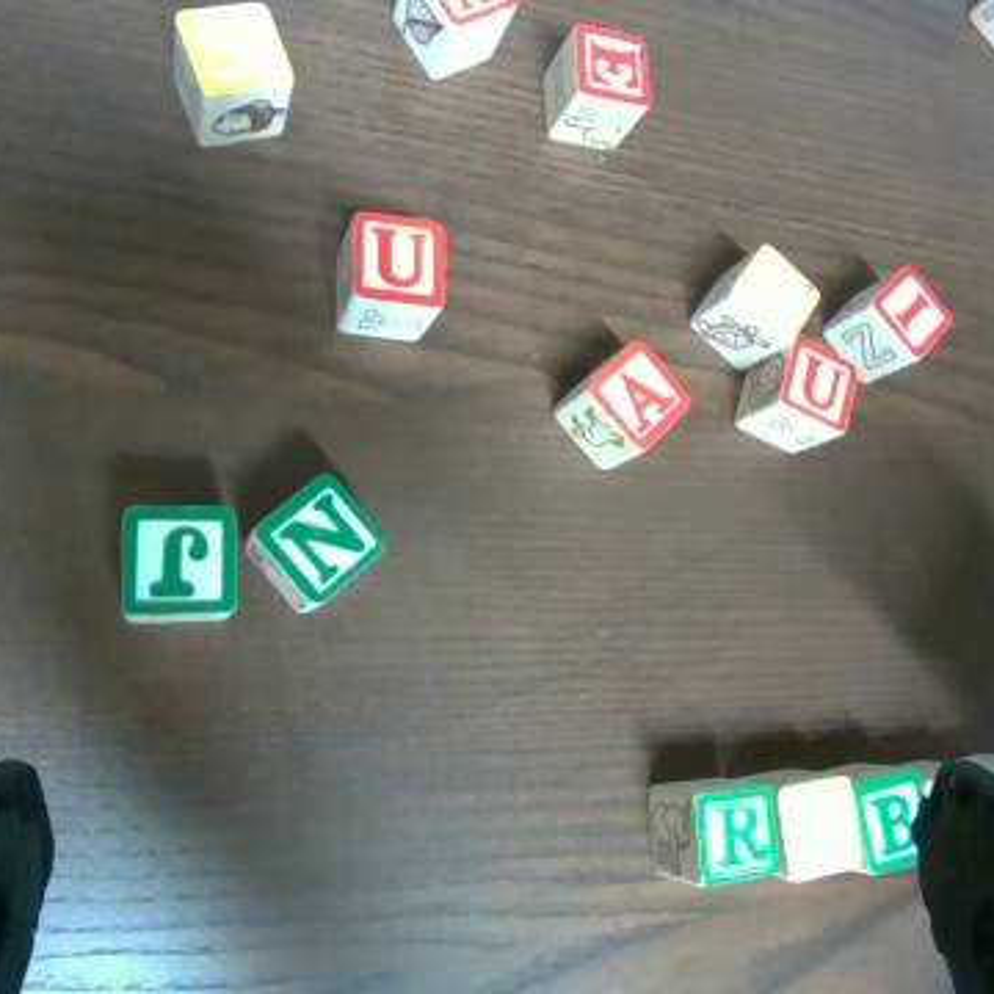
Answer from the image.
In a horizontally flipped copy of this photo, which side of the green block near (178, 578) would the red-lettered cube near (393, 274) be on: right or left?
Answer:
left
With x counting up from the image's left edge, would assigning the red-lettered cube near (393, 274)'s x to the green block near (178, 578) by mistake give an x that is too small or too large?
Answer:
too large
